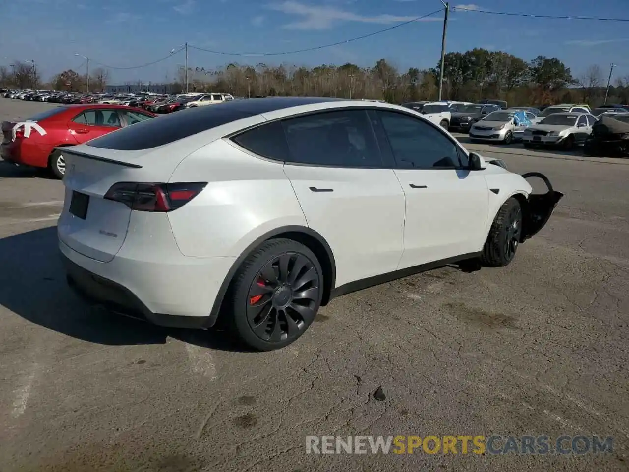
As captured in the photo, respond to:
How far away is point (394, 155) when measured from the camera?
4297 millimetres

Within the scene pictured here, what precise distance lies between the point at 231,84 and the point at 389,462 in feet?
263

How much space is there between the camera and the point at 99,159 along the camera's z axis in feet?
11.0

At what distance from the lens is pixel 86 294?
3.48 m

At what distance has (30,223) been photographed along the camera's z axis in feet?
22.4

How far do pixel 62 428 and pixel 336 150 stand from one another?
2.46 metres

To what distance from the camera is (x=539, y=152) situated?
827 inches

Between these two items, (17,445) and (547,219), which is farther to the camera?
(547,219)

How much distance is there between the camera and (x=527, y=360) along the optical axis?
3.62m

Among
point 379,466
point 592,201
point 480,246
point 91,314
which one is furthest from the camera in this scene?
point 592,201

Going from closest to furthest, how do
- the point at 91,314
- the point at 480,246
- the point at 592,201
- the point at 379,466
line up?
1. the point at 379,466
2. the point at 91,314
3. the point at 480,246
4. the point at 592,201

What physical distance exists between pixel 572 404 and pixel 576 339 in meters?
0.99

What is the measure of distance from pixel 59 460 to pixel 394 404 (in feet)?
5.68

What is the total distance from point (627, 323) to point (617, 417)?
154 centimetres

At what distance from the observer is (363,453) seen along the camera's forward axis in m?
2.65

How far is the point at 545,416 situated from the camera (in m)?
2.98

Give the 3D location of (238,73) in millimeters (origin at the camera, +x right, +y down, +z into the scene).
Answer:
(-10854, -22999, 76562)

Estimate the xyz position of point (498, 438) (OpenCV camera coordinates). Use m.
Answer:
(0.95, 1.04, 2.78)

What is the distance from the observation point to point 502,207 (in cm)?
534

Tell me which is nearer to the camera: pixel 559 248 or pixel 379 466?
pixel 379 466

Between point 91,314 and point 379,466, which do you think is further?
point 91,314

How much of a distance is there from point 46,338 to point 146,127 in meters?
1.64

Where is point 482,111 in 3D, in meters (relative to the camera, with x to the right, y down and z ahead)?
(10.12, -7.46, 32.41)
